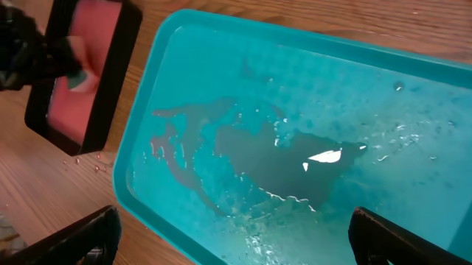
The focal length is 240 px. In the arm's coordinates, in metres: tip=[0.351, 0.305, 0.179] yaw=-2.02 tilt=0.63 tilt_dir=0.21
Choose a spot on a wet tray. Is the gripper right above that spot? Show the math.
Wet tray: at (220, 87)
Spot straight below the gripper: (302, 173)
Error right in the image ~ -0.104 m
Error up in the image ~ 0.104 m
Image right, in the arm's axes = (cos(yaw), sin(yaw)) = (cos(-2.02), sin(-2.02)) = (-0.434, -0.901)
Image up, in the arm's axes = (-sin(yaw), cos(yaw)) = (0.901, -0.434)
Move = error right * image right + error up * image up = -0.104 * (-0.434, -0.901) + 0.104 * (0.901, -0.434) = (0.139, 0.049) m
New position = tip + move = (0.351, 0.305) + (0.139, 0.049) = (0.490, 0.354) m
Distance to move = sqrt(0.139**2 + 0.049**2) = 0.147 m
Lined up (within 0.02 m)? 0.147 >= 0.02, so no
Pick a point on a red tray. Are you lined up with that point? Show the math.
Red tray: at (99, 44)
Spot straight below the gripper: (302, 173)
Error right in the image ~ -0.342 m
Error up in the image ~ 0.204 m
Image right, in the arm's axes = (cos(yaw), sin(yaw)) = (cos(-2.02), sin(-2.02)) = (-0.434, -0.901)
Image up, in the arm's axes = (-sin(yaw), cos(yaw)) = (0.901, -0.434)
Move = error right * image right + error up * image up = -0.342 * (-0.434, -0.901) + 0.204 * (0.901, -0.434) = (0.332, 0.220) m
New position = tip + move = (0.351, 0.305) + (0.332, 0.220) = (0.683, 0.525) m
Distance to move = sqrt(0.332**2 + 0.220**2) = 0.398 m
Lined up (within 0.02 m)? 0.398 >= 0.02, so no
